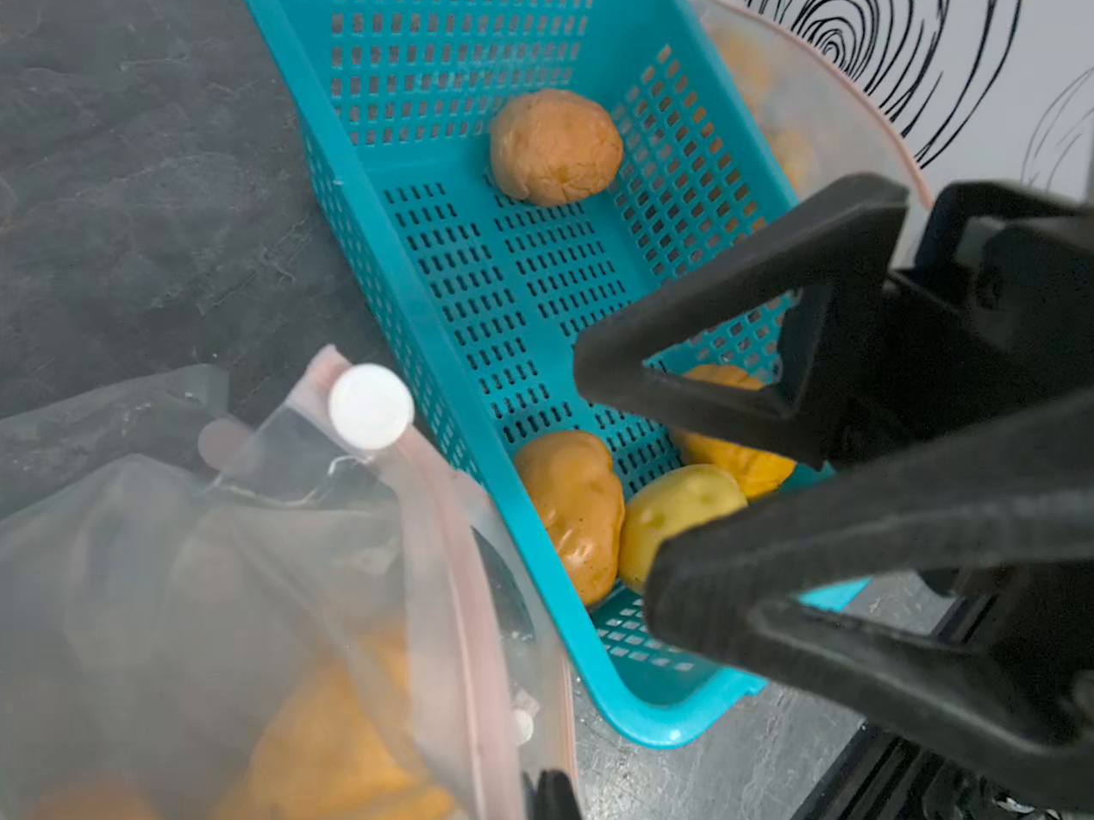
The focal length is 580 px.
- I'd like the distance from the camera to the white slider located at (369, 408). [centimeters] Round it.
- 12 centimeters
